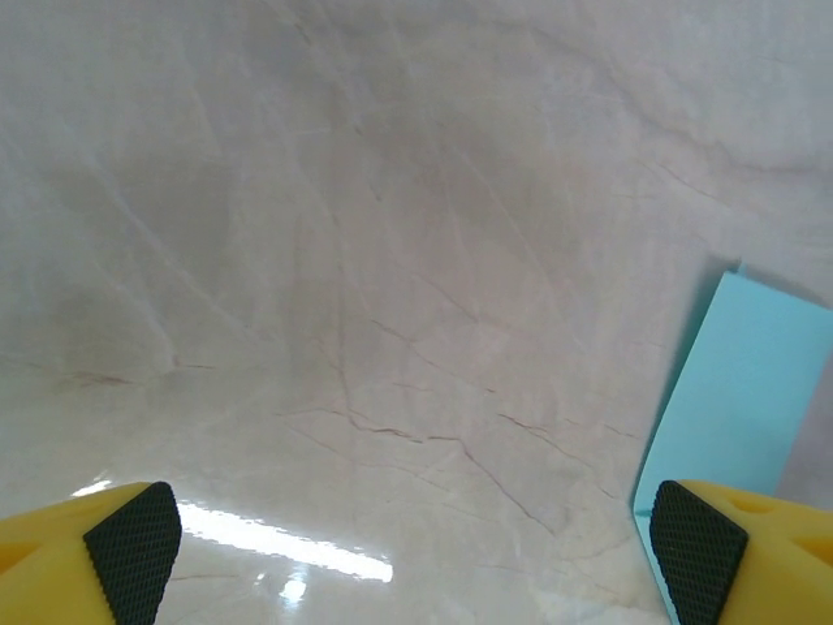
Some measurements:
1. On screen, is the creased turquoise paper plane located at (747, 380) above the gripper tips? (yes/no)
Yes.
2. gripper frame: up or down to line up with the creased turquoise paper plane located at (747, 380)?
The gripper should go down.
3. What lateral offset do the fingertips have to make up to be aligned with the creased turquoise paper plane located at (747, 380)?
Close to 14.2 centimeters to the right.
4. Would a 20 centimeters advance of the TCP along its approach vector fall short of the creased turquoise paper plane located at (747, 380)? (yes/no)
No.
